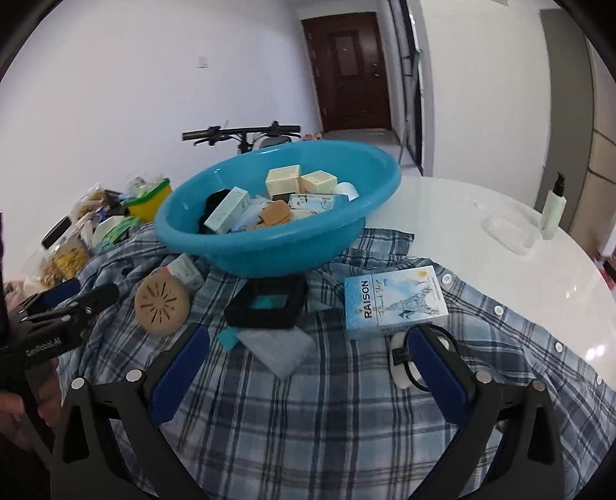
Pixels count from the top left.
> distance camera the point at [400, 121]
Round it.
272 cm
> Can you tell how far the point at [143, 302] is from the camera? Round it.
25 cm
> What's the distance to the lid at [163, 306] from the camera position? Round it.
25 cm
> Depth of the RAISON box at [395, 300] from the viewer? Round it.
19 cm
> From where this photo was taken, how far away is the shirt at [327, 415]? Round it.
16 cm
